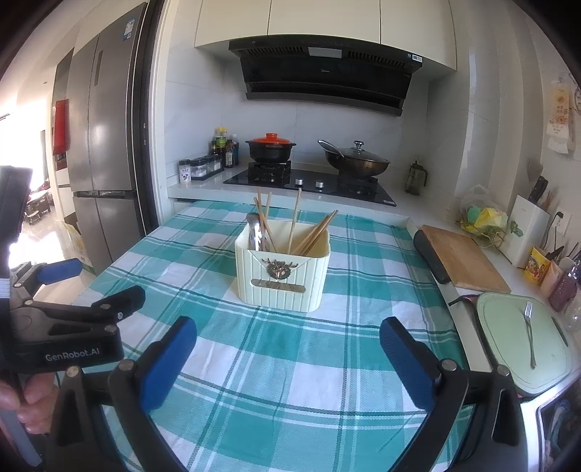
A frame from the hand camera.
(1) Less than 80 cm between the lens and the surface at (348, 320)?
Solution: Yep.
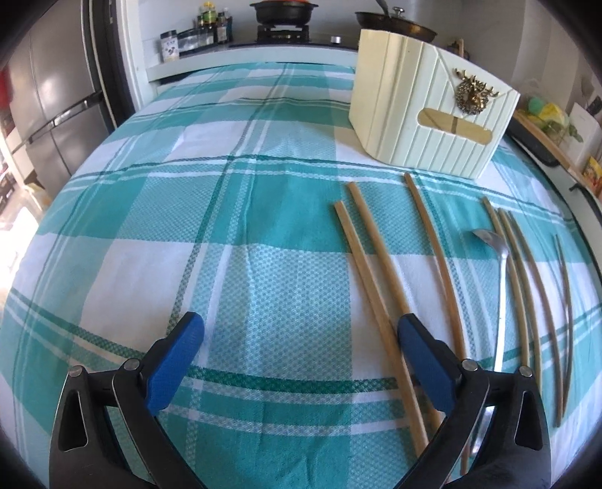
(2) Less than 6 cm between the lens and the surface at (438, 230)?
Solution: Nope.
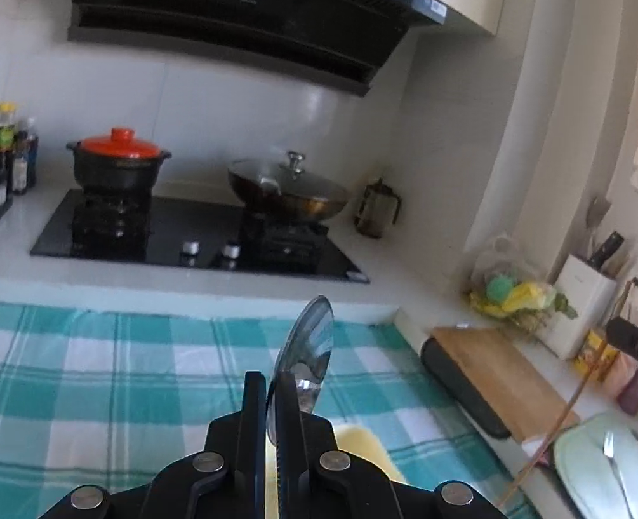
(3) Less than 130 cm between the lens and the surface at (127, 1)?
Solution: Yep.
